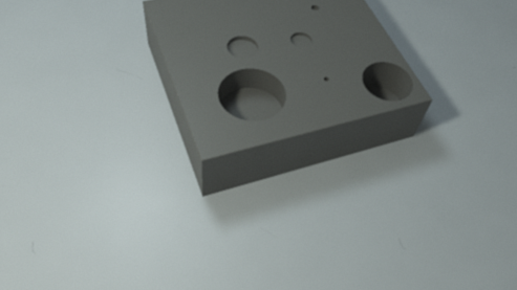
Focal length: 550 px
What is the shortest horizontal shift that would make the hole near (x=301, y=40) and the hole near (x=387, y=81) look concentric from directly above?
8.1 centimetres.
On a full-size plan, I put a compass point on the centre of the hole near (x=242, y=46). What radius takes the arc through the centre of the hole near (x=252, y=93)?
5.1 centimetres.
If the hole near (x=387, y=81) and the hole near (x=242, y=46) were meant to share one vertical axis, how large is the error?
12.3 centimetres.
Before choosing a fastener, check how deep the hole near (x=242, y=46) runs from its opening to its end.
0.5 centimetres.
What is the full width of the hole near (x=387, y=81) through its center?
4.3 centimetres.
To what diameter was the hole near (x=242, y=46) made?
2.6 centimetres.
